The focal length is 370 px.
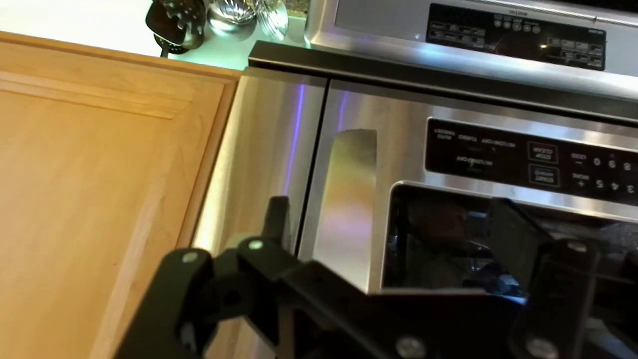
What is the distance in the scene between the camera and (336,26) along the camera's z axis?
667 mm

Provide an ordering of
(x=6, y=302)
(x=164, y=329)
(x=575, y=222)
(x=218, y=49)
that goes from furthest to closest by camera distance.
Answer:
(x=218, y=49)
(x=6, y=302)
(x=575, y=222)
(x=164, y=329)

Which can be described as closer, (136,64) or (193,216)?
(193,216)

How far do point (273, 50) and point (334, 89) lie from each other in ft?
0.252

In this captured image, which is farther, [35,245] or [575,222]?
[35,245]

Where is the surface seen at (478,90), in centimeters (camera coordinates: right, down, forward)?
(13.7, -7.9, 31.8)

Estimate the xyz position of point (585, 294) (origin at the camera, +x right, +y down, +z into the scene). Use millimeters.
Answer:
(63, 27, 87)

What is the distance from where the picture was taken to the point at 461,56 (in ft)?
2.146

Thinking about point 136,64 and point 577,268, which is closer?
point 577,268

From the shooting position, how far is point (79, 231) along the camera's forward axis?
343mm

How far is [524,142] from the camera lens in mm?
296

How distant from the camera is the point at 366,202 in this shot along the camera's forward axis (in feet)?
0.765

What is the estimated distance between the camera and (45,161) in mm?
365

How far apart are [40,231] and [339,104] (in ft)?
0.983

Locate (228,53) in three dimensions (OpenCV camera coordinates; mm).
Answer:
(-197, -271, 775)

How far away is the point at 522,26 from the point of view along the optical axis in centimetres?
67.1

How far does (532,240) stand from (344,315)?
0.277 ft

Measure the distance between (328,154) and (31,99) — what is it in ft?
1.103

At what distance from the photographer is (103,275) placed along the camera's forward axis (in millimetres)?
327

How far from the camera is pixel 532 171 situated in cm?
28.6

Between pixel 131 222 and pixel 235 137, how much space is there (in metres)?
0.142

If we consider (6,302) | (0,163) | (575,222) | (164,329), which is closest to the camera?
(164,329)
